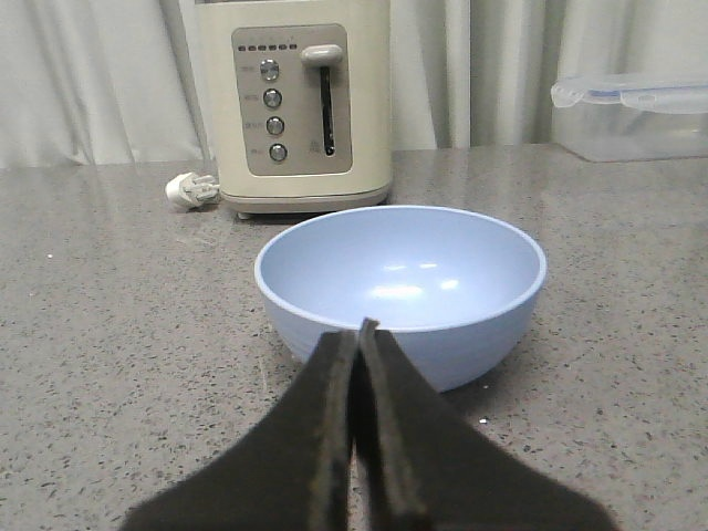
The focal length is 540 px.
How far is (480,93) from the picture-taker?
27.00 inches

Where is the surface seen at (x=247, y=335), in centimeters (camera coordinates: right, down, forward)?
(-6.0, 5.3, 30.1)

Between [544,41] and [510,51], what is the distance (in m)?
0.05

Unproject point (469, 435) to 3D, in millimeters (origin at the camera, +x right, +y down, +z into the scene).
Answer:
(15, 26, 73)

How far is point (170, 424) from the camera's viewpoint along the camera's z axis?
238 millimetres

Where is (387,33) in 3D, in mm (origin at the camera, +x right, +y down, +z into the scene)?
(25, -159, 419)

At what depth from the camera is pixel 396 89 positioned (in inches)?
25.92

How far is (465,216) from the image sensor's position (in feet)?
0.99

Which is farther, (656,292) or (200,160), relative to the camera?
(200,160)

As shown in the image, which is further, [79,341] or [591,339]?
[79,341]

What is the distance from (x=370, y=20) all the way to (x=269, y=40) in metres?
0.07

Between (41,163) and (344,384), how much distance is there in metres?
0.73

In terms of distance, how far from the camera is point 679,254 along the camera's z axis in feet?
1.20

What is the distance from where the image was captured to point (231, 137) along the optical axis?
1.395 feet

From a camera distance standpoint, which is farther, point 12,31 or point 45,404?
point 12,31

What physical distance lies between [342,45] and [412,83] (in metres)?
0.28

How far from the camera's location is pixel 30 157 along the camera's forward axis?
691 mm

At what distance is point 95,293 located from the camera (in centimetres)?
35.9

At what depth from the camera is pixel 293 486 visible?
61 mm

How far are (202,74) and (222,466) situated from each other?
638 mm

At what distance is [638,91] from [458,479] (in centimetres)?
58.2

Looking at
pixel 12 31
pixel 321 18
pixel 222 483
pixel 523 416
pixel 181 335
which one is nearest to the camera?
pixel 222 483

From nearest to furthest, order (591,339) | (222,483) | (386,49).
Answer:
(222,483)
(591,339)
(386,49)
